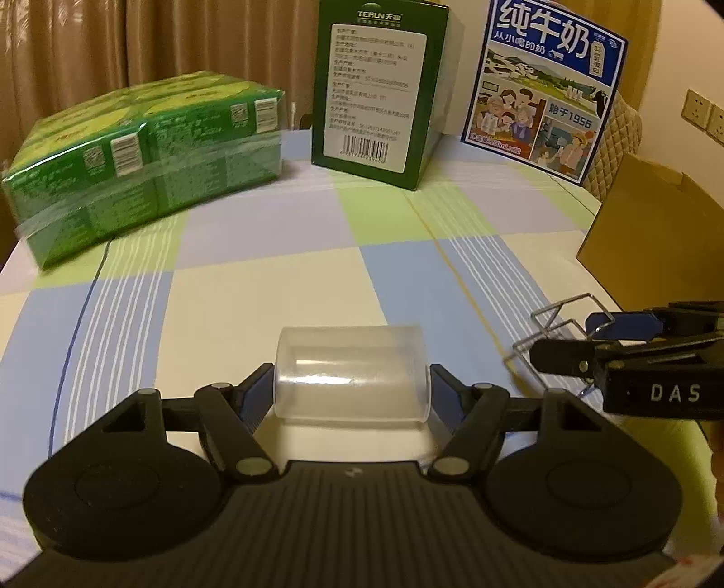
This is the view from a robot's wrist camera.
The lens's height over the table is 0.165 m.
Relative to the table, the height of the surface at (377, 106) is 0.084 m.
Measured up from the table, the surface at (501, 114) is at 0.069 m.
